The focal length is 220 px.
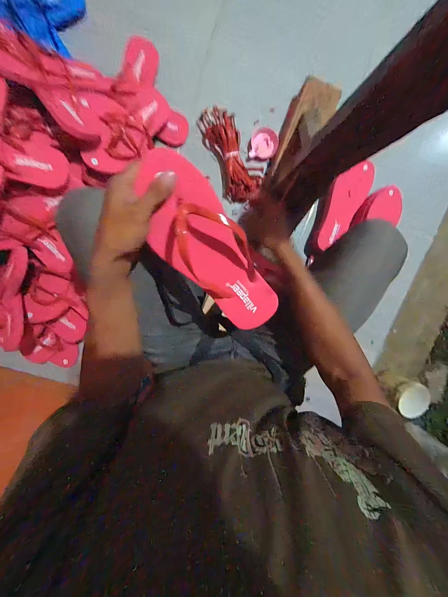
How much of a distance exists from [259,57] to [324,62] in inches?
6.17

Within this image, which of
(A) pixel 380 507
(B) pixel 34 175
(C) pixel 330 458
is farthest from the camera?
(B) pixel 34 175

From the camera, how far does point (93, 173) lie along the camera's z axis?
48.1 cm

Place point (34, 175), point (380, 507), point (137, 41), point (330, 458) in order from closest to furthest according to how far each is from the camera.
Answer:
1. point (380, 507)
2. point (330, 458)
3. point (34, 175)
4. point (137, 41)

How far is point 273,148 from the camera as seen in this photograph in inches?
23.63

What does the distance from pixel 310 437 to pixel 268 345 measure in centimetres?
20.5

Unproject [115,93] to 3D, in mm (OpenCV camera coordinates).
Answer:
(-237, -449, 485)

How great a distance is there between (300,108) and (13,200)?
0.64 metres

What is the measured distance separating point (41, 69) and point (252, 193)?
1.516 ft

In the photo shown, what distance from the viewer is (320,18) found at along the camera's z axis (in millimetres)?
471

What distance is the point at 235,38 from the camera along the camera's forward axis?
52.7 centimetres

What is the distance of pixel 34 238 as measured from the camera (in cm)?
44.8

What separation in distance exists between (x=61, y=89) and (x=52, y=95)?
2.6 centimetres

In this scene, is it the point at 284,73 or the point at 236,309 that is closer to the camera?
the point at 236,309

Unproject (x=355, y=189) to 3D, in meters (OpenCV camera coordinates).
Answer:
(0.348, -0.289, 0.587)

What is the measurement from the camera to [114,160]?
48.9 centimetres

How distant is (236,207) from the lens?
594 mm

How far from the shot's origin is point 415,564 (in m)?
0.15

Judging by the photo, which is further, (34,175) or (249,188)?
(249,188)

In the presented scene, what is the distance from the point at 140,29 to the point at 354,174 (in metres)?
0.63

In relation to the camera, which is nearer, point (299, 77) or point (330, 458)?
point (330, 458)

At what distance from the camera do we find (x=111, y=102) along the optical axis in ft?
1.56

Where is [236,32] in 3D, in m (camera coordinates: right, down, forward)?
(0.029, -0.626, 0.521)
